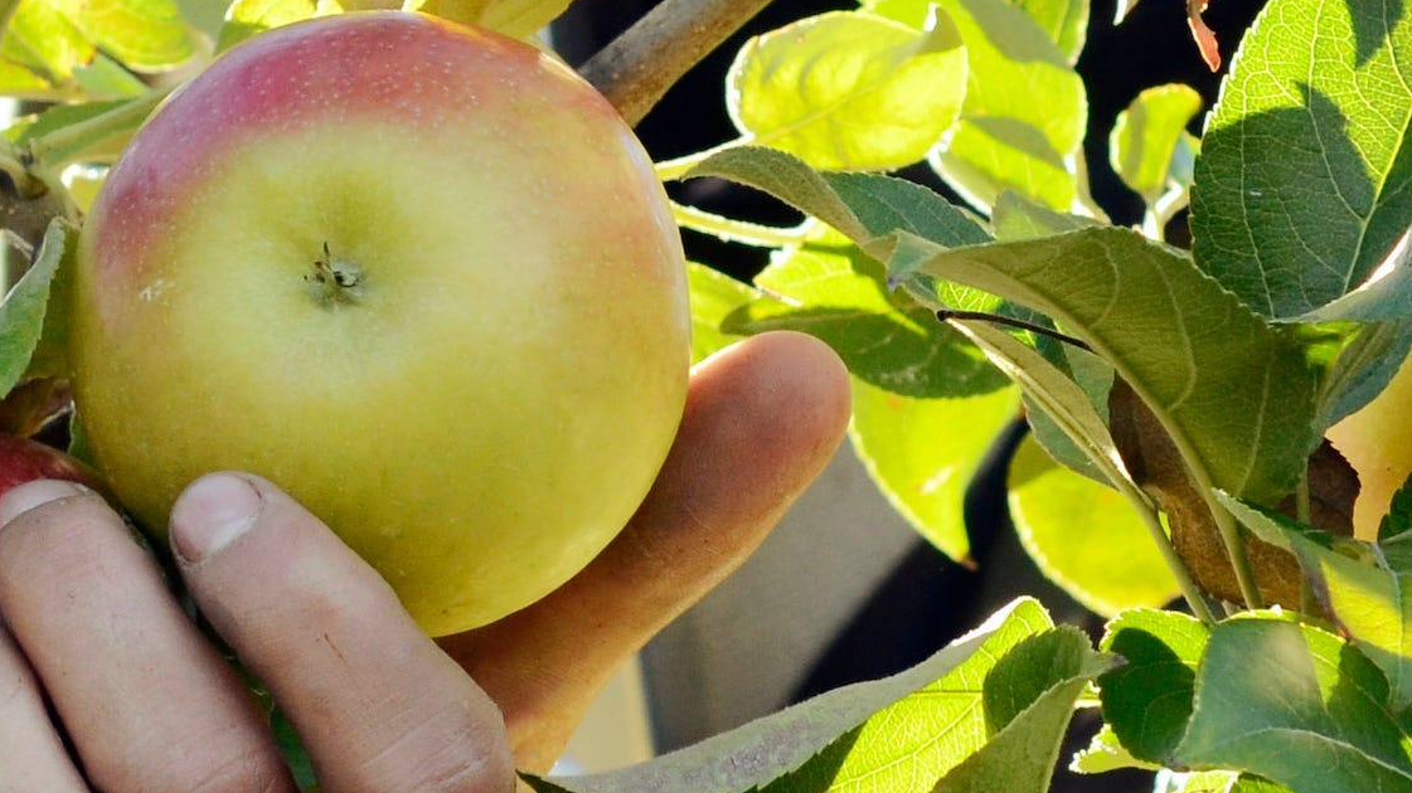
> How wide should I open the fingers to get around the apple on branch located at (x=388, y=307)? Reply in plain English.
About 0.086 m across.
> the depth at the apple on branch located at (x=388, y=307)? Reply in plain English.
The camera is 0.504 m from the apple on branch located at (x=388, y=307).
